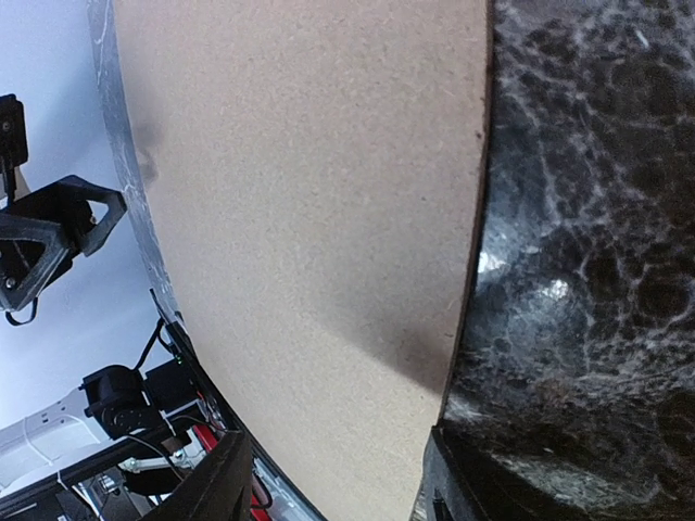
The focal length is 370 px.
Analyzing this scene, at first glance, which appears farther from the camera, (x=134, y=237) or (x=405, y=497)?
(x=134, y=237)

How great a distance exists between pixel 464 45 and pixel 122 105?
345mm

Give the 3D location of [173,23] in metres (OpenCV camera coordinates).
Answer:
(-0.074, -0.108, 0.133)

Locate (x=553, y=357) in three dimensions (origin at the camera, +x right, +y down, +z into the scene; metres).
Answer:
(0.039, 0.017, 0.058)

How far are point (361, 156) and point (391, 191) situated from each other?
0.42 inches

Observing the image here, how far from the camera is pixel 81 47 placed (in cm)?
40.1

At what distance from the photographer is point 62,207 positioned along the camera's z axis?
23.6 centimetres

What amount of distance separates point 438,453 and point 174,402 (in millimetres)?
425

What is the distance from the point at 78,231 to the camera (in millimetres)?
241

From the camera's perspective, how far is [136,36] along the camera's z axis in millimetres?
185

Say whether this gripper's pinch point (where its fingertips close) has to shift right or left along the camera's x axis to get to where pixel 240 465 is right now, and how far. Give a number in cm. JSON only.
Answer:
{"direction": "left", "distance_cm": 2.5}

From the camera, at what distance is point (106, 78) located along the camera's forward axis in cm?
33.0

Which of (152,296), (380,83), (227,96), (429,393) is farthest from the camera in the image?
(152,296)

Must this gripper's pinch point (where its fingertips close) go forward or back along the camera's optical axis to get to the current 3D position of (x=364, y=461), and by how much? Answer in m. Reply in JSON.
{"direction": "forward", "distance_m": 0.052}

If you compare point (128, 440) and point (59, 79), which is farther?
point (128, 440)

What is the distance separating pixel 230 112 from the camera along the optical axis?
0.119 metres

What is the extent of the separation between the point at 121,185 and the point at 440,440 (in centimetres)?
55.3

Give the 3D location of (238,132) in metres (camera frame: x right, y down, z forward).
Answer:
(-0.034, -0.044, 0.121)

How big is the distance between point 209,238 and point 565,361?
178mm

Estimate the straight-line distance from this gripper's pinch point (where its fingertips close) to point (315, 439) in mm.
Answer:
101

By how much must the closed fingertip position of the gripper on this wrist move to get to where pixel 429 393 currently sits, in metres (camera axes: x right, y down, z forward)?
(0.024, -0.017, -0.002)

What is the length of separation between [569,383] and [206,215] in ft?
0.567

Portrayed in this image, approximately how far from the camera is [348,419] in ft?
0.461

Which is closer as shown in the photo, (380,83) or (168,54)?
(380,83)

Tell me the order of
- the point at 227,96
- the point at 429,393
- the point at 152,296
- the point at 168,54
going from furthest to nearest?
the point at 152,296, the point at 168,54, the point at 227,96, the point at 429,393

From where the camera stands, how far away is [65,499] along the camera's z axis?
590 millimetres

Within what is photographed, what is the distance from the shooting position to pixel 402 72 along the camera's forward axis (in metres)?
0.061
